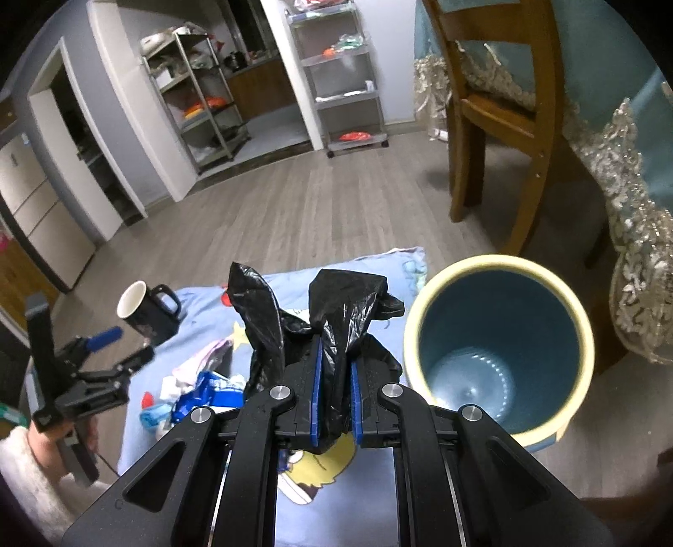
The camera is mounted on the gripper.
Estimate the distance between the camera and the surface at (159, 187). Give it in m. Answer in JSON.
Answer: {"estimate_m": 1.559}
the surface at (146, 398) further than 0.1 metres from cam
Answer in JSON.
Answer: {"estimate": true}
is the surface at (317, 150) more distant from the lens than the surface at (285, 208)
Answer in JSON.
Answer: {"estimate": true}
The surface at (465, 135) further away than the surface at (354, 180)? Answer in JSON.
Answer: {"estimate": false}
how far is it the surface at (247, 159) to the surface at (465, 135)
Give it in m. Answer in JSON.
Answer: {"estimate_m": 1.652}
